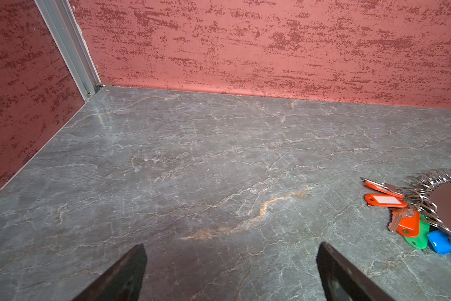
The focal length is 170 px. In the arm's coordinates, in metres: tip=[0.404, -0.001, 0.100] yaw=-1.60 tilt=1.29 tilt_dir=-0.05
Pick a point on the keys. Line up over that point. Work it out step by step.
Keys: at (385, 200)
Going straight down, the gripper lands at: (220, 294)
Offset right in the image ≈ 0.220 m
Offset up in the image ≈ 0.096 m
Image right, in the arm's axes = (cos(yaw), sin(yaw)) = (cos(-1.60), sin(-1.60)) = (-0.029, -1.000)
Image up, in the arm's axes = (-sin(yaw), cos(yaw)) = (1.000, -0.029)
Move = offset right × image right + offset up × image up = 0.220 × (-0.029, -1.000) + 0.096 × (1.000, -0.029) = (0.090, -0.223) m
Goal = tip + move = (0.404, -0.001) + (0.090, -0.223) = (0.494, -0.224) m
Distance to move = √(0.090² + (-0.223)²) = 0.240 m
Lined up already (within 0.02 m)? 0.240 ≥ 0.02, so no
